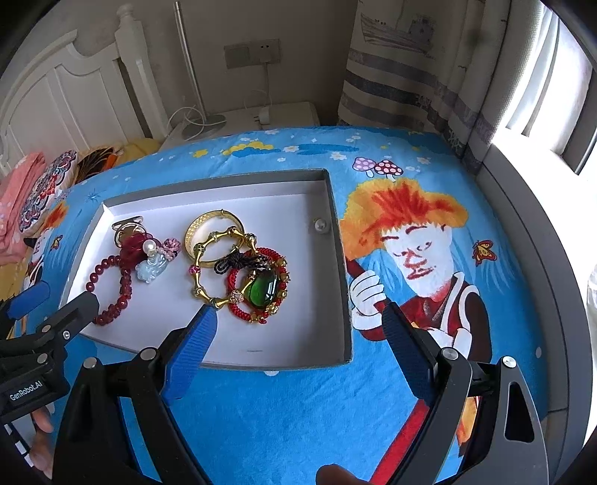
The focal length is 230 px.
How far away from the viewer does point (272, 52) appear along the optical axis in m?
0.53

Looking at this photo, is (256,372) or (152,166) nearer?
(256,372)

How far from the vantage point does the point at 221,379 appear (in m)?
0.14

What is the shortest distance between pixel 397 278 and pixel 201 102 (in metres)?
0.75

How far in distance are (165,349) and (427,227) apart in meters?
0.24

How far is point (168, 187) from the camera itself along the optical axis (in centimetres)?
21.8

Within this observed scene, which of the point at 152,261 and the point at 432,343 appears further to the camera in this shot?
the point at 152,261

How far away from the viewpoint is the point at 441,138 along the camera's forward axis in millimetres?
311

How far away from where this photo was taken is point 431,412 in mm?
42

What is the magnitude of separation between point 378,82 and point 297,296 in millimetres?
458

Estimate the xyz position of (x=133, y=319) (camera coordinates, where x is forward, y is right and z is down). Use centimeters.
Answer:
(16.5, -15.5, 6.8)

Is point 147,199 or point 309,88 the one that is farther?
point 309,88

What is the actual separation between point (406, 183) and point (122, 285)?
1.074ft

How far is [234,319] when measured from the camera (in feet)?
0.55

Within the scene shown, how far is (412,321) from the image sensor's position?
16.2 centimetres

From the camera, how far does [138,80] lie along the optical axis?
0.46 metres

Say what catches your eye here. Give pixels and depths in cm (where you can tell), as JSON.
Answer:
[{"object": "green oval stone", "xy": [263, 289], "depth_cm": 17.1}, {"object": "plain gold band bangle", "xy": [192, 234]}, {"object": "gold bamboo-jointed bangle", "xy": [220, 269]}]

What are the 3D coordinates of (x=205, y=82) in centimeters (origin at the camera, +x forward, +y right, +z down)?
(58.4, -31.9, -55.7)
